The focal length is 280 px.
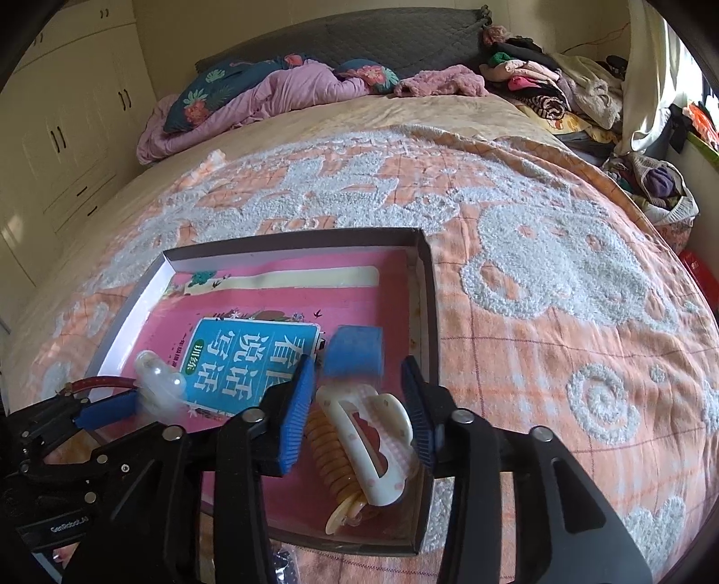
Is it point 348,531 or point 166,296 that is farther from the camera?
point 166,296

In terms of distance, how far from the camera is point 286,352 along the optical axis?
19.7 centimetres

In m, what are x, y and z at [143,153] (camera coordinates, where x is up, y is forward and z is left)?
(0.815, 1.069, 1.231)

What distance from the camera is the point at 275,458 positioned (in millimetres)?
62

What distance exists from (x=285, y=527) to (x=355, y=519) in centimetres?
4.9

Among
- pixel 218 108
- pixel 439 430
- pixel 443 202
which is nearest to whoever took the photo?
pixel 439 430

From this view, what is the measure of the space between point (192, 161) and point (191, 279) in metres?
0.842

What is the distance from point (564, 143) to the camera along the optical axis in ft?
2.918

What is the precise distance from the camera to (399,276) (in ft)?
0.769

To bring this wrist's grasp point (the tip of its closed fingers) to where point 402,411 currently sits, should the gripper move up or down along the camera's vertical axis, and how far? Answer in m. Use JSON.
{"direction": "down", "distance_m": 0.019}

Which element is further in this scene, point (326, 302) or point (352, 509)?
point (326, 302)

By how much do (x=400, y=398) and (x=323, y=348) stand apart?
0.067 meters

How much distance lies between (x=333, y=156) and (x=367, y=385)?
0.455 m

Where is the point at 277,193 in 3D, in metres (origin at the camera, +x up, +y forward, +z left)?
(0.156, 0.393, 0.122)

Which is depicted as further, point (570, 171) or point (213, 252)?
point (570, 171)

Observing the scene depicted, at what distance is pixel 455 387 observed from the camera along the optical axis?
0.161 m

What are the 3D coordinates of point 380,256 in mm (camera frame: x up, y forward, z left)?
(34, 241, -21)

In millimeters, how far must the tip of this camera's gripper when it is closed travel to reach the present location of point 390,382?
52

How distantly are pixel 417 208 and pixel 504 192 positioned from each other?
0.446 ft

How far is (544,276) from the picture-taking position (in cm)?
21.0

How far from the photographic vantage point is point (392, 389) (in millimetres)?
169

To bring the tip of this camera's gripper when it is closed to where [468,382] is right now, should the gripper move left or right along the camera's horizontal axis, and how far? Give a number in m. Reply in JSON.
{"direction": "right", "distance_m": 0.070}

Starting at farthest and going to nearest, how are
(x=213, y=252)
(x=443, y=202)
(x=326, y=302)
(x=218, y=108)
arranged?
(x=218, y=108), (x=443, y=202), (x=213, y=252), (x=326, y=302)

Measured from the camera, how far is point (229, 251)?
267mm

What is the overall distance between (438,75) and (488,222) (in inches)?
46.13

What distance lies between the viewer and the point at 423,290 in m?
0.197

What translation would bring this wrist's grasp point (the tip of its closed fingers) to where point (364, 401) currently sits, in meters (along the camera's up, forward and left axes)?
(-0.020, 0.011, -0.003)
